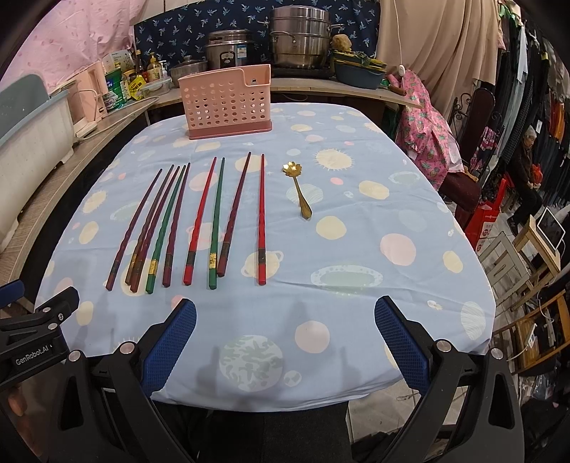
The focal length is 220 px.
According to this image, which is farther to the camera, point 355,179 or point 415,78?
point 415,78

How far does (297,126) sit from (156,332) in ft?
1.57

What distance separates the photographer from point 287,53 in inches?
27.52

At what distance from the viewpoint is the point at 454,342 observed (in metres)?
0.16

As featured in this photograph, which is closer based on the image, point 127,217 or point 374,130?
point 127,217

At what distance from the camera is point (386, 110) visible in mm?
843

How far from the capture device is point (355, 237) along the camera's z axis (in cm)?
24.4

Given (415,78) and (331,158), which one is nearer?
(331,158)

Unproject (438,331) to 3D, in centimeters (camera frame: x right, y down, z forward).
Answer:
(15.1, 9.2, 16.8)

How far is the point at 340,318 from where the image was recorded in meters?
0.19

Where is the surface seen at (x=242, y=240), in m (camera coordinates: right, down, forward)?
(-0.049, 0.001, 0.243)

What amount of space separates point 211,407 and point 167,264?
6.06 inches

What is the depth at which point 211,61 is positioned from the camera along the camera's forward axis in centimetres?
74.2

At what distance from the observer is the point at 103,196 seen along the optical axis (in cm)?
30.8

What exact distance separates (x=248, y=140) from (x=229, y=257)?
27.4 cm

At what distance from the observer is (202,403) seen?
13.8 centimetres

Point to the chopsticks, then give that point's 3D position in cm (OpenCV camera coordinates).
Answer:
[262, 221], at (-2.8, -2.1, 25.8)

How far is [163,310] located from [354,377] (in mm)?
188
